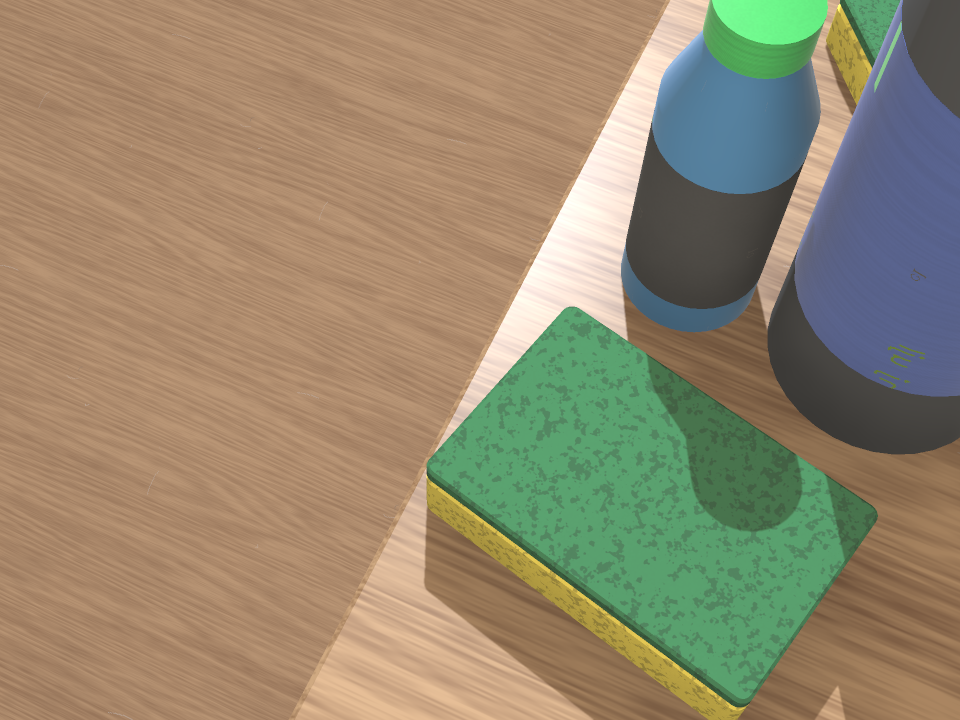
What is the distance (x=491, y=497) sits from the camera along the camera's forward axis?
394 millimetres

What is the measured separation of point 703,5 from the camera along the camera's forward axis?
0.528 meters

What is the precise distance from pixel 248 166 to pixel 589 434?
4.187ft

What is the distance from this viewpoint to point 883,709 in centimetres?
39.7

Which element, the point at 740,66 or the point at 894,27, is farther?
the point at 740,66

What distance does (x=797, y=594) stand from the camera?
0.382 meters

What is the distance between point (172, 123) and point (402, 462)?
20.76 inches

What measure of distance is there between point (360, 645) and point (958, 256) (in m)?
0.198

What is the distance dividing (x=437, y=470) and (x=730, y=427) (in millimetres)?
88

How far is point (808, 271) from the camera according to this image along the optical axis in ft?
1.330

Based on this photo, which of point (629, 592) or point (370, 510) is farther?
point (370, 510)

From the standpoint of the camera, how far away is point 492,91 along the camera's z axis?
1684 millimetres

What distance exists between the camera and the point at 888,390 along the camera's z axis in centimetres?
40.4

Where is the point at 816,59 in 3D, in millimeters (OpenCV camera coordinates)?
(126, -113, 516)

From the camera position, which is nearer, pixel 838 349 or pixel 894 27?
pixel 894 27

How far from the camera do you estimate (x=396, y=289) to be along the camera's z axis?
5.058 ft

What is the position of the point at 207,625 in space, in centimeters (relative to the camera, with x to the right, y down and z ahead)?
(-26.7, 26.0, 134.7)
